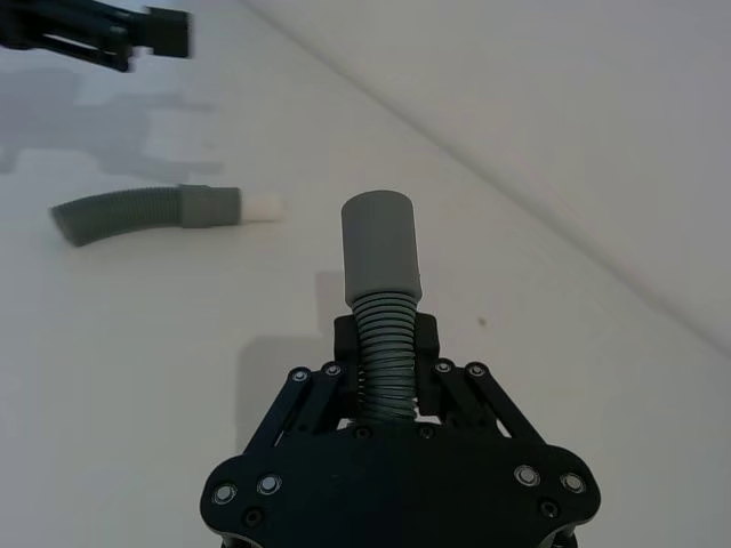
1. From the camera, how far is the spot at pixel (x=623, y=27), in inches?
12.9 inches from the camera.
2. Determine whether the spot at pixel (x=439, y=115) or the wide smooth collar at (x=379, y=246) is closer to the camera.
Should be the wide smooth collar at (x=379, y=246).
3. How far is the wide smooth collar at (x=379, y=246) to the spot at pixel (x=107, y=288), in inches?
Approximately 6.7 inches.
